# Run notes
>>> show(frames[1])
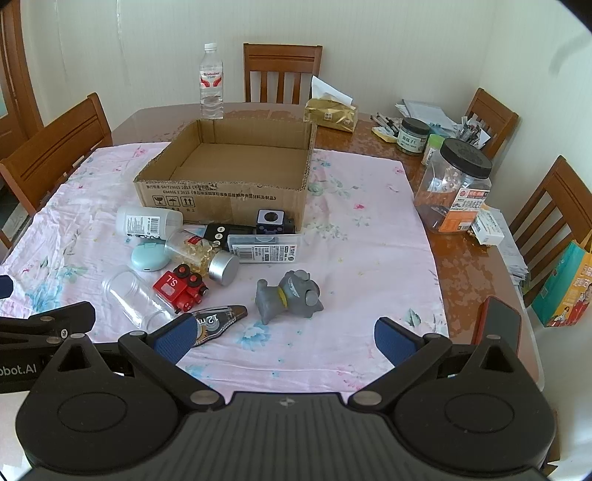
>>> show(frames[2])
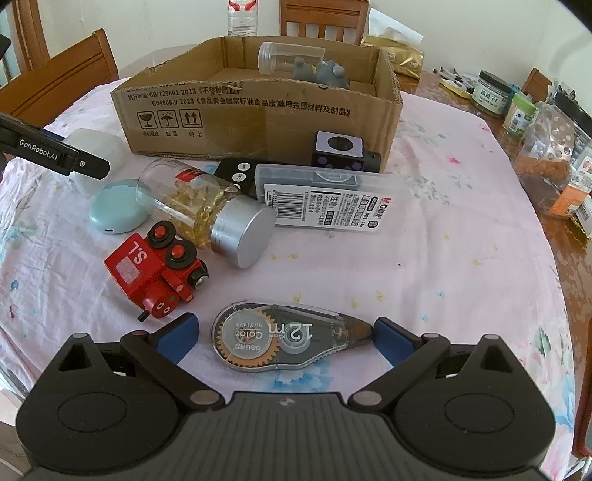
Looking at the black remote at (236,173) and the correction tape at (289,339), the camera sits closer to the correction tape.
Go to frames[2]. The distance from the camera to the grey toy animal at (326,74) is 26.8 cm.
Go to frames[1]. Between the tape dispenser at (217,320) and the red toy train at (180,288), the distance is 5.6 cm.
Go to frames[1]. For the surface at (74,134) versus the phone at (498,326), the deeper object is the surface at (74,134).
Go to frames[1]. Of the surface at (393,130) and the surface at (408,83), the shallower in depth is the surface at (393,130).
